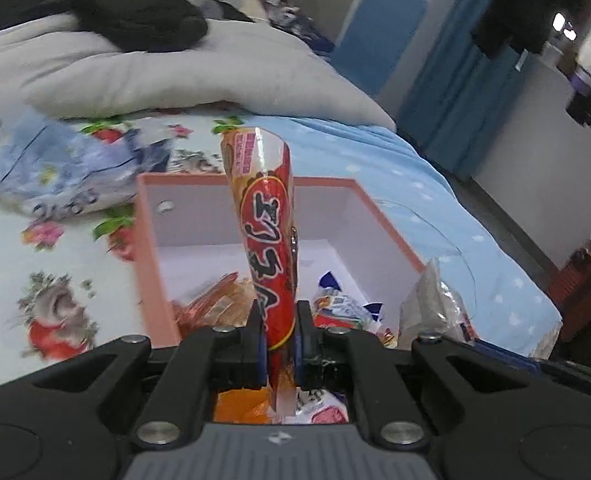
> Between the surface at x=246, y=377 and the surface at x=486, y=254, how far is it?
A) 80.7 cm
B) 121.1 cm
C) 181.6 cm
A
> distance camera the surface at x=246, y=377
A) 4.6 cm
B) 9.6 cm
B
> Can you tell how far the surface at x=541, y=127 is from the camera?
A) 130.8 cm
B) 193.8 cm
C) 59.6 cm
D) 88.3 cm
B
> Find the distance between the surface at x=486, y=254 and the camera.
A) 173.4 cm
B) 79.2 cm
B
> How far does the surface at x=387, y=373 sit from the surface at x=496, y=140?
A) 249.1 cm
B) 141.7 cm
A
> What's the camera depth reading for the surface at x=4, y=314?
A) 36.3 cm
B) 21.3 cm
A
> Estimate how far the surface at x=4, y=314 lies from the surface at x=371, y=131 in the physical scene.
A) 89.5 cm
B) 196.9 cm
A
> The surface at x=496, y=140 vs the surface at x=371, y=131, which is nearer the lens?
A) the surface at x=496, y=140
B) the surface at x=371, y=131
B
